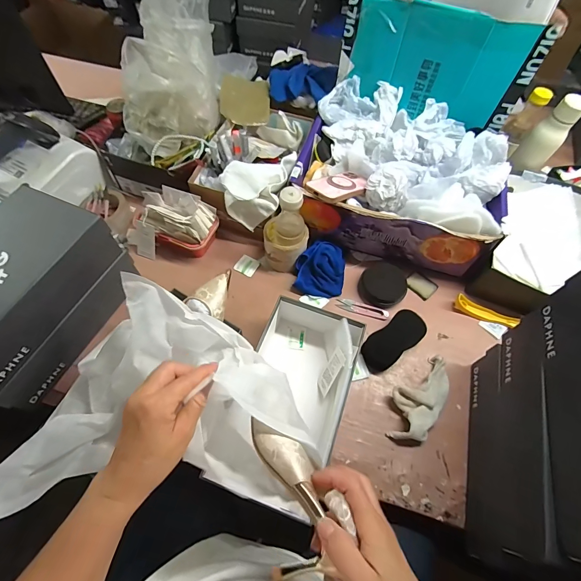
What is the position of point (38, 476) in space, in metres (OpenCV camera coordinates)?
(-0.327, 0.241, 0.428)

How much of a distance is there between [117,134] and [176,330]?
542 mm

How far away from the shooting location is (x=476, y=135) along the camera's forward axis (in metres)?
0.606

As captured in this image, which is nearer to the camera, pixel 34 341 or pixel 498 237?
pixel 34 341

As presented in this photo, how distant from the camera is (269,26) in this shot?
0.851 m

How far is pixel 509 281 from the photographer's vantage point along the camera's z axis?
2.296 feet

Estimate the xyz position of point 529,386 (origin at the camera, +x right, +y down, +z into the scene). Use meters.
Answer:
(0.313, 0.125, 0.432)

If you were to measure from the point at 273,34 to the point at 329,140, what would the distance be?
1.382 feet

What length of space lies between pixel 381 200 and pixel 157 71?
51.5 cm

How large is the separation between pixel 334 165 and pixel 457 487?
2.050 ft

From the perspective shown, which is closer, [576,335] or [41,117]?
[576,335]

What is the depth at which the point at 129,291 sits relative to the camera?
0.432m

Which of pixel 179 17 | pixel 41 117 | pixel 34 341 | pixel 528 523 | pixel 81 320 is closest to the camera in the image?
pixel 528 523

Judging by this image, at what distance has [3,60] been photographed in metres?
0.873

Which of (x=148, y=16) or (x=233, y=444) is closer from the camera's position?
(x=233, y=444)

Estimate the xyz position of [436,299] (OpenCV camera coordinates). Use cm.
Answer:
(29.9, 1.9, 67.4)

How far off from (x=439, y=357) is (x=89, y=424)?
571mm

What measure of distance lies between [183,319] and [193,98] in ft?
1.579

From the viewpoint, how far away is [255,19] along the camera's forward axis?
847 millimetres

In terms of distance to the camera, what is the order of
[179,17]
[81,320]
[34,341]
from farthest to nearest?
1. [179,17]
2. [81,320]
3. [34,341]

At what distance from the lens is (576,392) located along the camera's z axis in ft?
1.169

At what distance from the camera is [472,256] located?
24.64 inches

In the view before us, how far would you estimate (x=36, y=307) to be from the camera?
47.3cm
